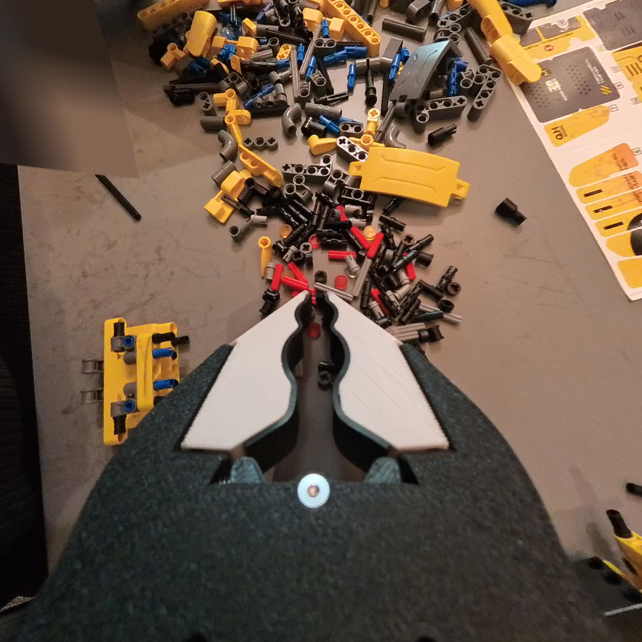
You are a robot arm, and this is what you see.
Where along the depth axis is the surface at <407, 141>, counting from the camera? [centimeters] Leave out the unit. 17.3
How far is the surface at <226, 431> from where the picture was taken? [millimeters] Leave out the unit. 67
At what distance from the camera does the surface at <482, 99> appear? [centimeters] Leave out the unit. 16.5
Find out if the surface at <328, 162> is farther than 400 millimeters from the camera no
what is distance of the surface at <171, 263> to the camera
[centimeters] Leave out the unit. 17.1
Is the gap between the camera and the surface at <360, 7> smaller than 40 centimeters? yes
